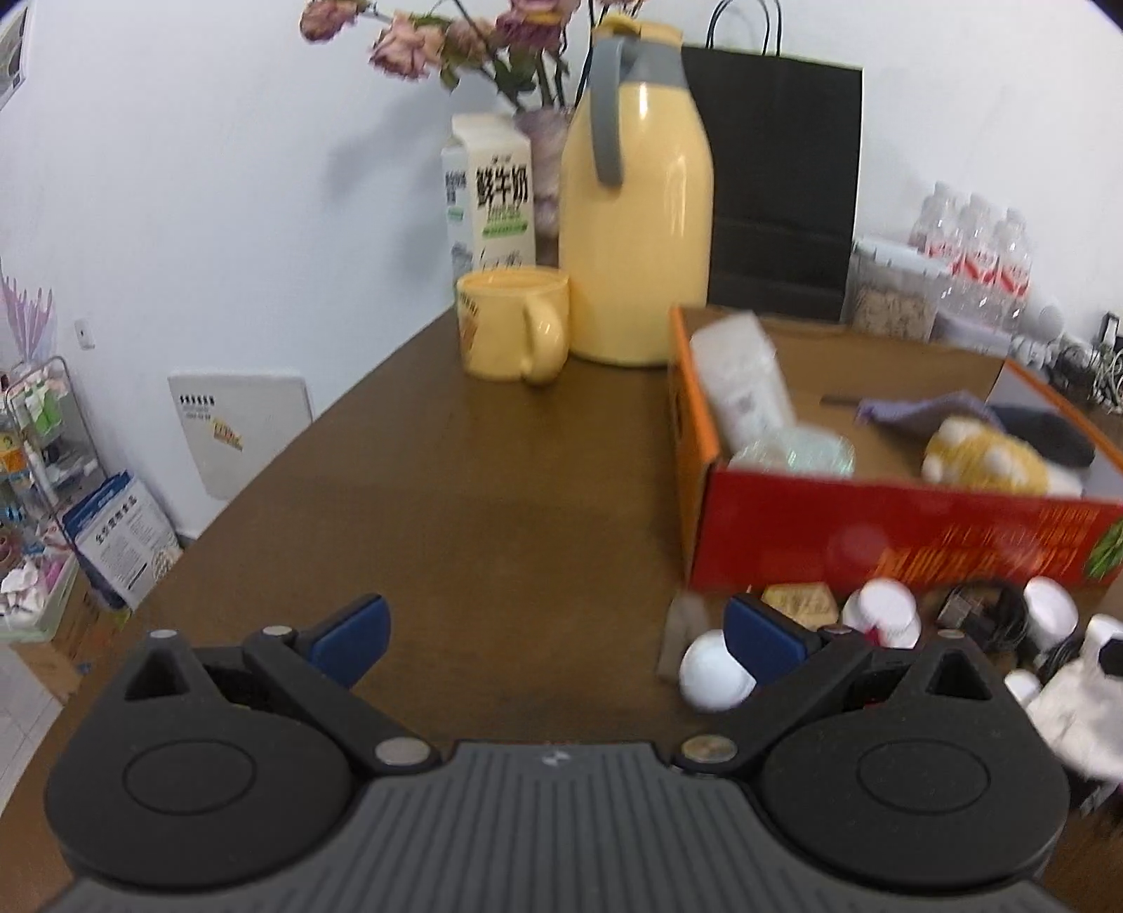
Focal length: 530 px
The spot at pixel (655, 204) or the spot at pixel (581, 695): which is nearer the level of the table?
spot at pixel (581, 695)

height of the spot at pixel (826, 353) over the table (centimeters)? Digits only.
4.4

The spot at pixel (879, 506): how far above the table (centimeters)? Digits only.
6.1

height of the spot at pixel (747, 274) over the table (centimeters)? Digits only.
6.3

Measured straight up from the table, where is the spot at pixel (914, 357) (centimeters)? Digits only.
5.1

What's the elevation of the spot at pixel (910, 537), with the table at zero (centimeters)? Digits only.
4.5

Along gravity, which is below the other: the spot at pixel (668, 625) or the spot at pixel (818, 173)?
spot at pixel (668, 625)

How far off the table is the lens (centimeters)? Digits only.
18.1

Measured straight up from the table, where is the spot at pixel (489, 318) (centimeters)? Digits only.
5.5

